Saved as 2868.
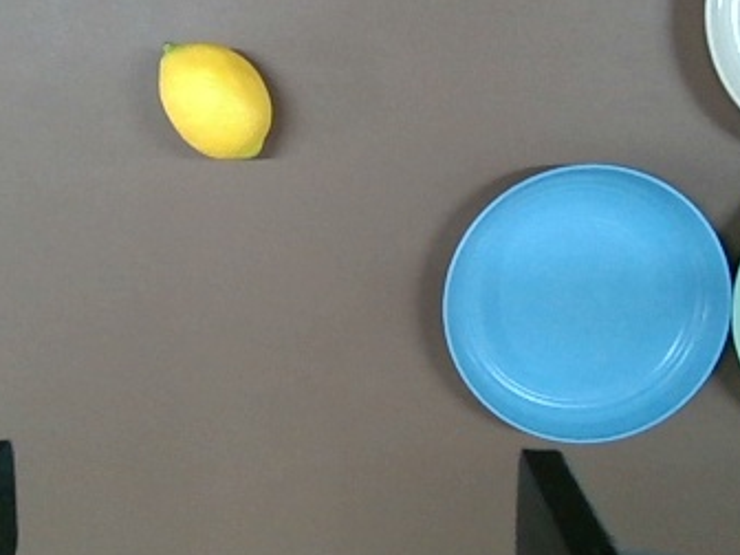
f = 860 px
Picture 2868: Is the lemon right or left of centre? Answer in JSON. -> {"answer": "left"}
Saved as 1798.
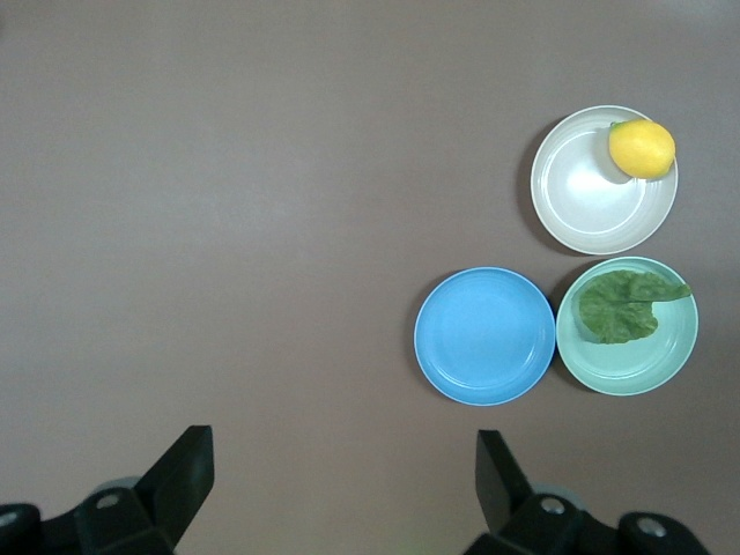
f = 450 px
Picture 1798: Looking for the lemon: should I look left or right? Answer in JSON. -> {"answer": "right"}
